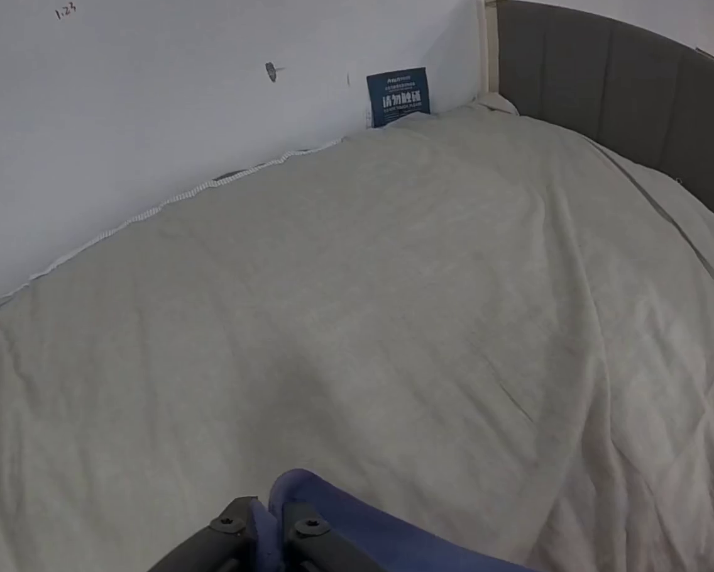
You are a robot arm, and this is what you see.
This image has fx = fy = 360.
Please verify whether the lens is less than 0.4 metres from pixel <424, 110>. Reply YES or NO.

NO

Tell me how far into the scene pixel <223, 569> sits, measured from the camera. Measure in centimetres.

~5.7 centimetres

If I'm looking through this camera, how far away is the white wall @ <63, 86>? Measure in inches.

~18.0 inches

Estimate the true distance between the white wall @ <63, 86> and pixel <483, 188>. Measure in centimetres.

~76.5 centimetres

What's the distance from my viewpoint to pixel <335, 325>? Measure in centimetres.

~35.8 centimetres

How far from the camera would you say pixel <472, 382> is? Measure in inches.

~11.8 inches

